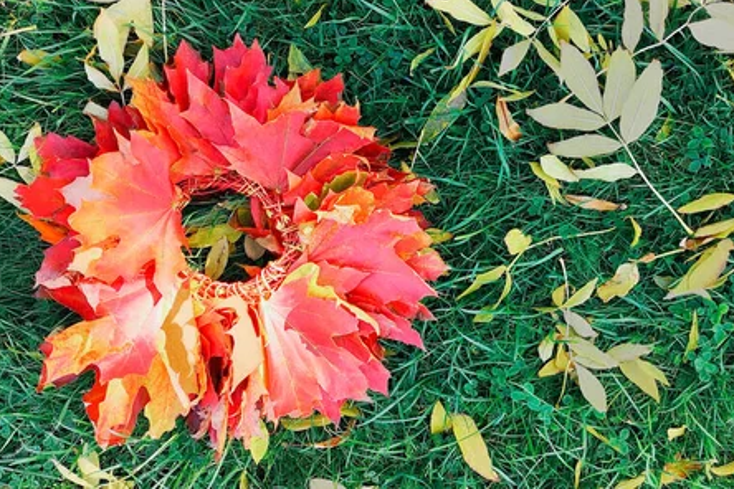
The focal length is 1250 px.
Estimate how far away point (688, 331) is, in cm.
107.5
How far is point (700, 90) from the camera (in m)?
1.047
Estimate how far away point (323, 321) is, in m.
0.919
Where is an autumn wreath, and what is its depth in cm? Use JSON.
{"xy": [204, 316], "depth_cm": 93.6}
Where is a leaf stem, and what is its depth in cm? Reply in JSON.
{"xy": [648, 182], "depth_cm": 103.2}
